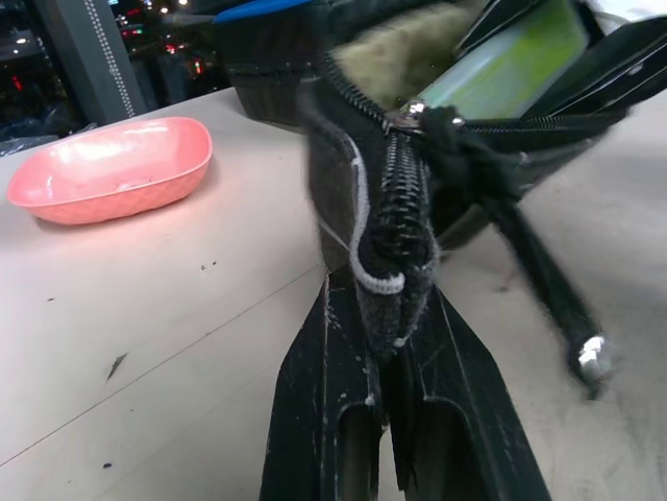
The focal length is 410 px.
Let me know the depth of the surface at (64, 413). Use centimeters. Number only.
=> 18.4
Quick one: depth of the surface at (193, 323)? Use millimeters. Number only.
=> 221
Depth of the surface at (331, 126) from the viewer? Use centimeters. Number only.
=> 8.8
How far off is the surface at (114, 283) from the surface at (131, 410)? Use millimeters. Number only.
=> 108
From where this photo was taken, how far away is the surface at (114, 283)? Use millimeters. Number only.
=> 262
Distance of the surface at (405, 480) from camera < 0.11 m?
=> Yep.
